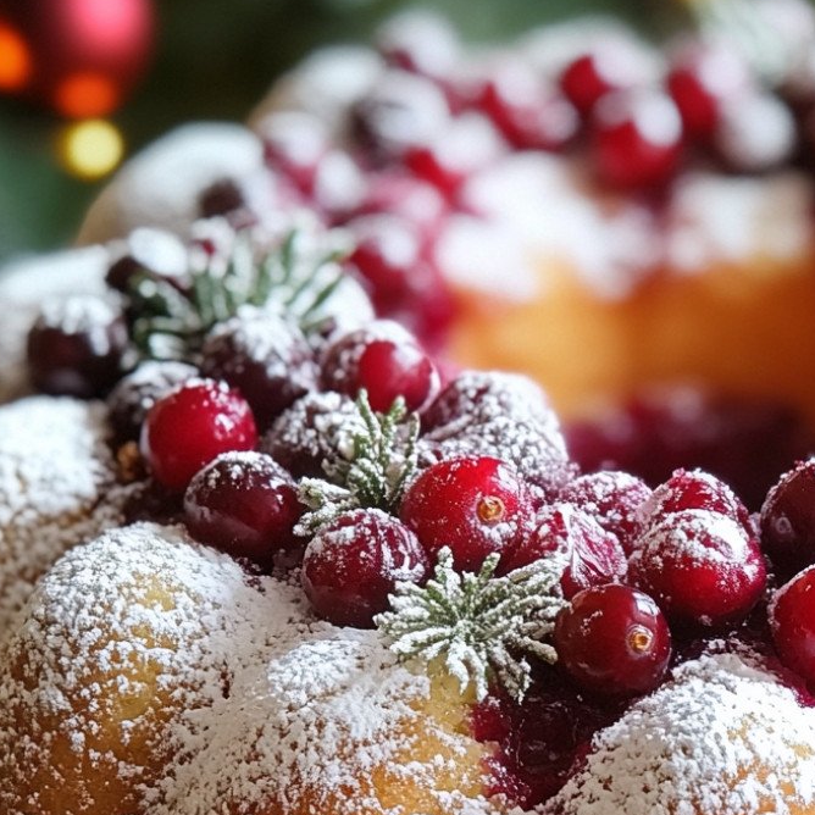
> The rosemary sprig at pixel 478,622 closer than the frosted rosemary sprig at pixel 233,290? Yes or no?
Yes.
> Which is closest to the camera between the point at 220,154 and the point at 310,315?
The point at 310,315.
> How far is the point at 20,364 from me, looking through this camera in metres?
0.372 m.
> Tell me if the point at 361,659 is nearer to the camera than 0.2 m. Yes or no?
No.
